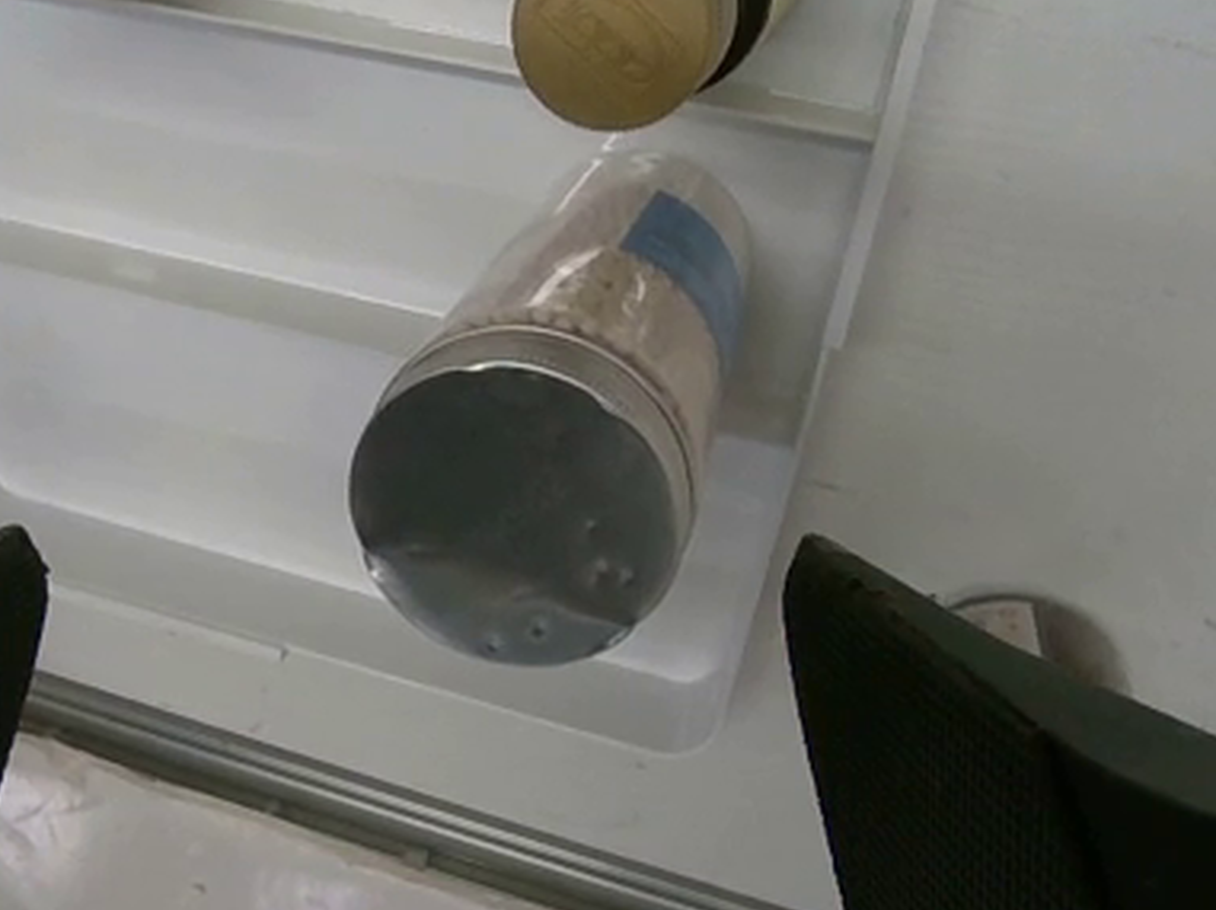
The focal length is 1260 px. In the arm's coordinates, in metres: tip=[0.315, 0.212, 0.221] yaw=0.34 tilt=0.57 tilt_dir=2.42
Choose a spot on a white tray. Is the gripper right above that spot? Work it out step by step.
White tray: pixel (189, 196)
Where the gripper would land: (529, 399)
Offset right in the image ≈ -0.143 m
Offset up in the image ≈ -0.008 m (measured in the arm's xy plane; from this camera angle, the point appears above the landing spot)
Image right, in the arm's axes = (cos(yaw), sin(yaw)) = (cos(0.34), sin(0.34)) = (0.943, 0.333)
Image up, in the arm's axes = (-sin(yaw), cos(yaw)) = (-0.333, 0.943)
Move = offset right · image right + offset up · image up = -0.143 · (0.943, 0.333) + (-0.008) · (-0.333, 0.943) = (-0.132, -0.055) m
New position = tip + move = (0.315, 0.212) + (-0.132, -0.055) = (0.183, 0.157) m
Distance to move = √((-0.132)² + (-0.055)²) = 0.143 m
Lined up (within 0.02 m)? 0.143 ≥ 0.02, so no
